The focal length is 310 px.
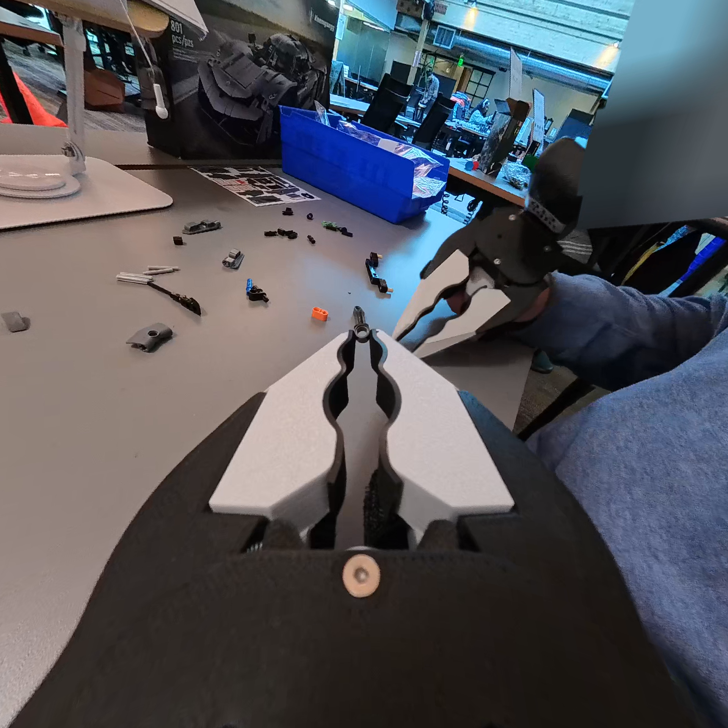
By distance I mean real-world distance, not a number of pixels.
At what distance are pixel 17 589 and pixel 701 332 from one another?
0.561 m

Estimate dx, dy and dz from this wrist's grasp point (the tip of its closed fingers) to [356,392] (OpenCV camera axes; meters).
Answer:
(-0.006, 0.038, 0.088)

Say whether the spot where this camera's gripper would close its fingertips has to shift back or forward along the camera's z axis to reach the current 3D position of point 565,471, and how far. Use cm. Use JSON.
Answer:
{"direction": "forward", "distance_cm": 6.7}

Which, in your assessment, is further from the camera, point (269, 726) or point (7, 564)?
point (7, 564)

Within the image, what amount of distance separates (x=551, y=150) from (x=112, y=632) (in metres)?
0.271

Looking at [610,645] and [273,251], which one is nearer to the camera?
[610,645]

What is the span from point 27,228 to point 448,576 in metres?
0.422

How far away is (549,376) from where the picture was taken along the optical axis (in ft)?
5.798

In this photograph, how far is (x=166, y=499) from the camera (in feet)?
0.212

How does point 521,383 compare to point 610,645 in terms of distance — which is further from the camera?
point 521,383

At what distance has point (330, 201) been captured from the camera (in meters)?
0.561

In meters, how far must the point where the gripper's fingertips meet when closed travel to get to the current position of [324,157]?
0.546

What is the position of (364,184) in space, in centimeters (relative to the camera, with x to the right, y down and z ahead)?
(0.2, -32.2, 54.7)

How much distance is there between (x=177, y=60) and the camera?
0.436 meters

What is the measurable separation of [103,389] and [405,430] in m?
0.200

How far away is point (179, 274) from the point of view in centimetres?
28.7

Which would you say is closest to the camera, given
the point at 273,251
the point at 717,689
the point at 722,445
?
the point at 717,689

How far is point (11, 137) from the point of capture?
1.302ft

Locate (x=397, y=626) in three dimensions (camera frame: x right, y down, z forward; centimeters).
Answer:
(0.5, 3.8, 4.4)

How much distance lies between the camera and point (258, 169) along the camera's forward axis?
58.2 cm

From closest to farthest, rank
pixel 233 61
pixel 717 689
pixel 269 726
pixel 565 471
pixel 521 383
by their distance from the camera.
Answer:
1. pixel 269 726
2. pixel 717 689
3. pixel 565 471
4. pixel 521 383
5. pixel 233 61

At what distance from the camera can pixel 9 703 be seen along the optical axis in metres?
0.100

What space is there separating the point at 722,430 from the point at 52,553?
328 millimetres

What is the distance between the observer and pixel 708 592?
0.129 metres

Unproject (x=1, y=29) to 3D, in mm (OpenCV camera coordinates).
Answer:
(-1186, -1094, 999)

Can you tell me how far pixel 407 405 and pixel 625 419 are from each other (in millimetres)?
211

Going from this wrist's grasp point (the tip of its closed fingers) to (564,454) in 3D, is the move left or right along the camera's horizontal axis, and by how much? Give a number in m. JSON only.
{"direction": "right", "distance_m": 0.156}
